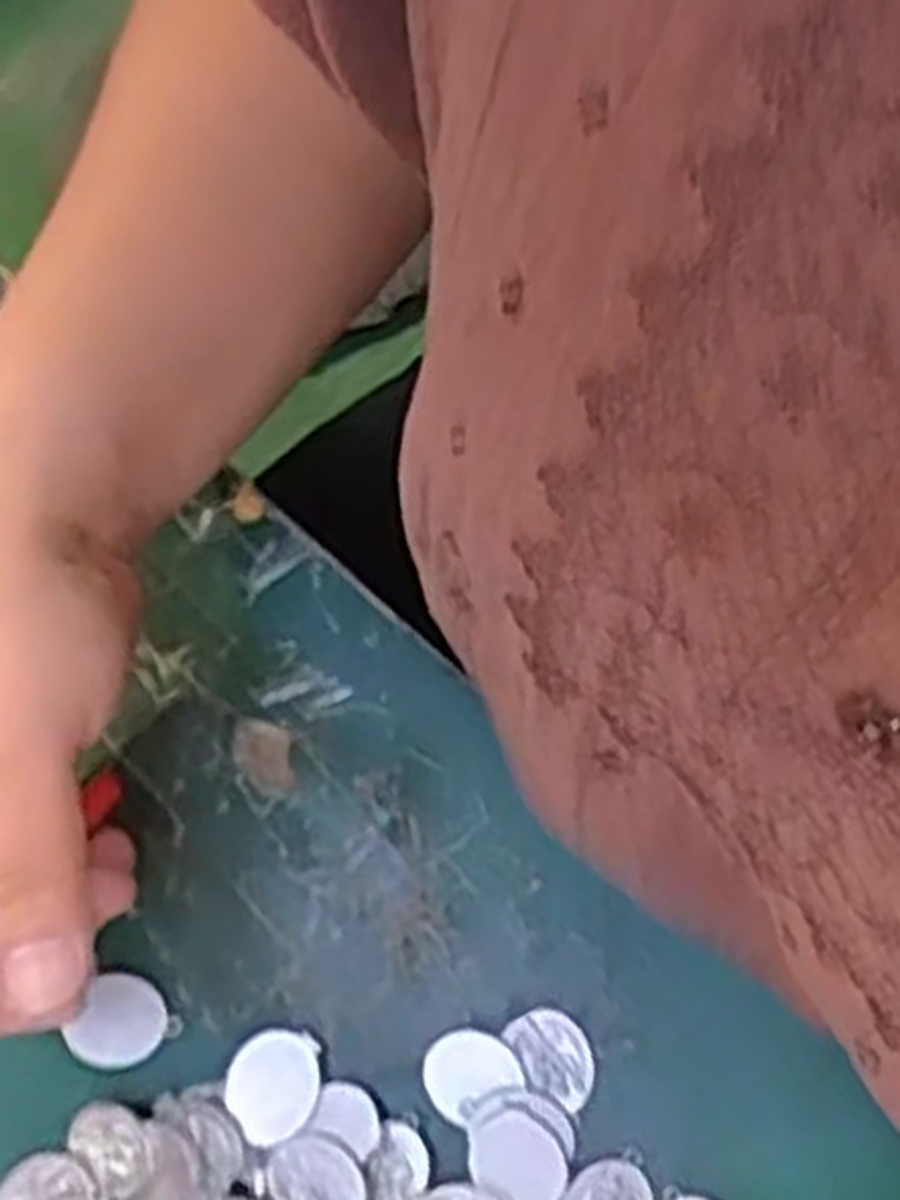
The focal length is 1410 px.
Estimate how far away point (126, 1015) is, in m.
0.338
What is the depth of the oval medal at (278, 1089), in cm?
33.7
